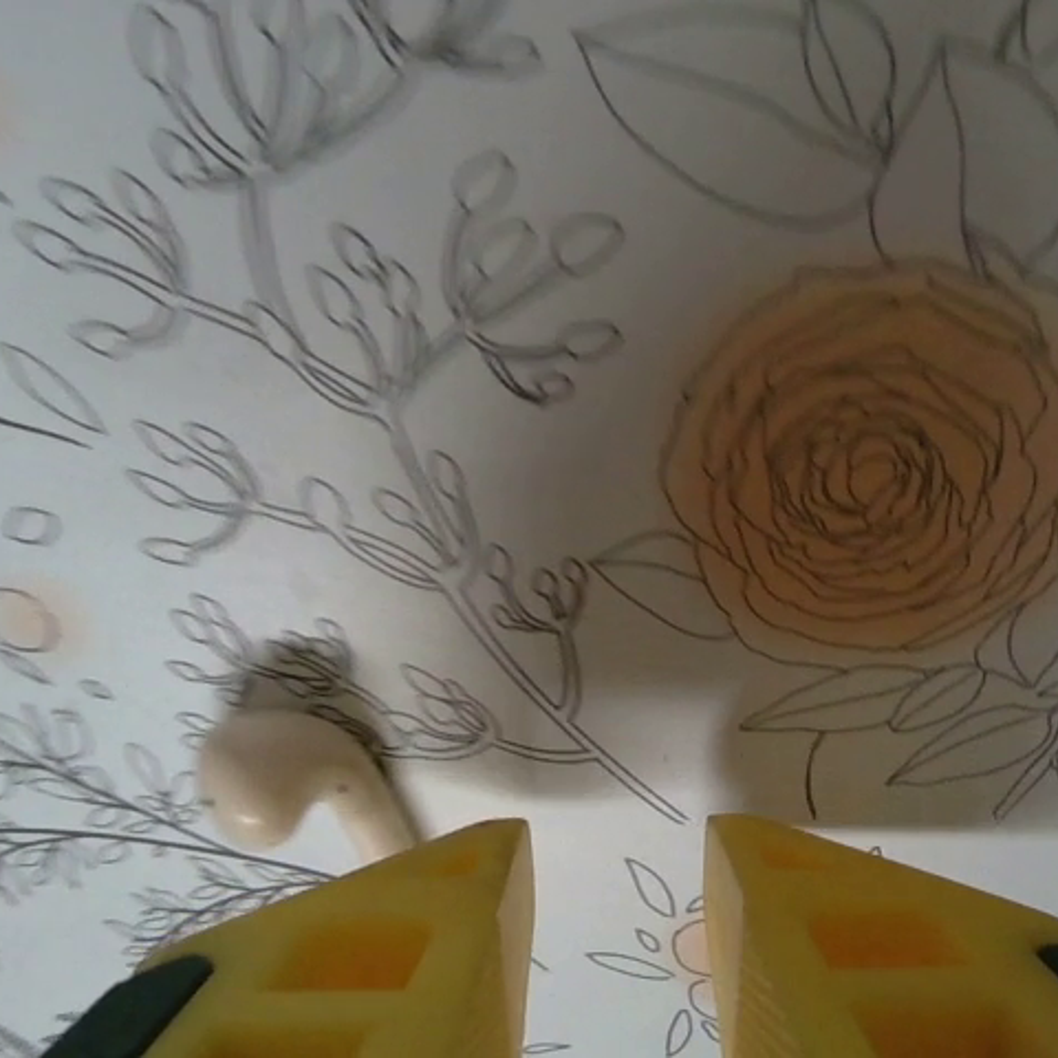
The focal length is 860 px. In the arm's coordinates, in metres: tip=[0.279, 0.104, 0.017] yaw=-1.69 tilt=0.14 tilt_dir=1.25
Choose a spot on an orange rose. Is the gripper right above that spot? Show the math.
Orange rose: at (889, 463)
Where the gripper would land: (627, 807)
Offset right in the image ~ 0.025 m
Offset up in the image ~ 0.043 m
Image right, in the arm's axes = (cos(yaw), sin(yaw)) = (cos(-1.69), sin(-1.69)) = (-0.119, -0.993)
Image up, in the arm's axes = (-sin(yaw), cos(yaw)) = (0.993, -0.119)
Move = offset right * image right + offset up * image up = 0.025 * (-0.119, -0.993) + 0.043 * (0.993, -0.119) = (0.040, -0.030) m
Goal = tip + move = (0.279, 0.104) + (0.040, -0.030) = (0.319, 0.074) m
Length of the move = sqrt(0.040**2 + (-0.030)**2) = 0.050 m
Lined up (within 0.02 m)? 0.050 >= 0.02, so no
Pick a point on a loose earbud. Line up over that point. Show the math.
Loose earbud: at (278, 776)
Where the gripper would land: (627, 807)
Offset right in the image ~ -0.038 m
Offset up in the image ~ 0.008 m
Image right, in the arm's axes = (cos(yaw), sin(yaw)) = (cos(-1.69), sin(-1.69)) = (-0.119, -0.993)
Image up, in the arm's axes = (-sin(yaw), cos(yaw)) = (0.993, -0.119)
Move = offset right * image right + offset up * image up = -0.038 * (-0.119, -0.993) + 0.008 * (0.993, -0.119) = (0.012, 0.037) m
Goal = tip + move = (0.279, 0.104) + (0.012, 0.037) = (0.291, 0.141) m
Length of the move = sqrt(0.012**2 + 0.037**2) = 0.039 m
Lined up before the move (within 0.02 m)? 0.039 >= 0.02, so no
